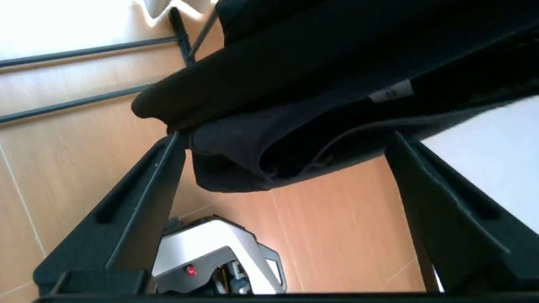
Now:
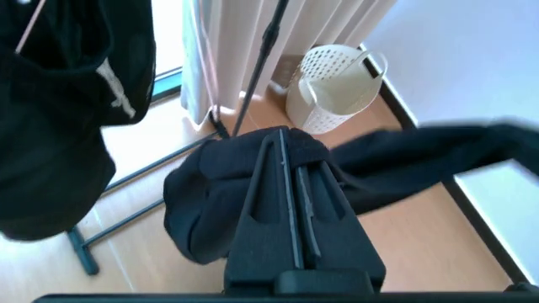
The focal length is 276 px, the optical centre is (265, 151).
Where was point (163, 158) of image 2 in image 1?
[96, 48]
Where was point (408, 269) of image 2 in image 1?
[339, 234]
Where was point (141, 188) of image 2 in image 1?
[56, 78]
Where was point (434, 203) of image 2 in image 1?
[378, 177]
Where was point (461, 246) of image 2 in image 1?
[389, 221]
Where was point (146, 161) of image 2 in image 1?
[71, 44]
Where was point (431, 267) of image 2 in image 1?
[359, 235]
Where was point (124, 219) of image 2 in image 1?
[24, 111]
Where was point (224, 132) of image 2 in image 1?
[185, 40]
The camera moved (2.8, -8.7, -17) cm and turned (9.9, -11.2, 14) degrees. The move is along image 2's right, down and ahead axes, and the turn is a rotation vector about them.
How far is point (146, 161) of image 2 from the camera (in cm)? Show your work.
Match in image 1: (71, 44)
Lens distortion: small
Corrected for the turn = (71, 44) rotated by (-9.9, 11.2, -14) degrees = (136, 140)
Shift in y = 140 - 161 = -21 px
Pixels from centre = 140 - 151 = -11 px
Depth = (focal length × move down - pixels from centre × move ahead) / shift = (276 × (-8.7) - (-11) × (-17)) / (-21) = (-2401.2 - 187) / (-21) = -2588.2 / (-21) = 123.2 cm
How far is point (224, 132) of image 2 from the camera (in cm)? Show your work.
Match in image 1: (185, 40)
Lens distortion: small
Corrected for the turn = (185, 40) rotated by (-9.9, 11.2, -14) degrees = (226, 109)
Shift in y = 109 - 132 = -23 px
Pixels from centre = 109 - 151 = -42 px
Depth = (focal length × move down - pixels from centre × move ahead) / shift = (276 × (-8.7) - (-42) × (-17)) / (-23) = (-2401.2 - 714) / (-23) = -3115.2 / (-23) = 135.4 cm
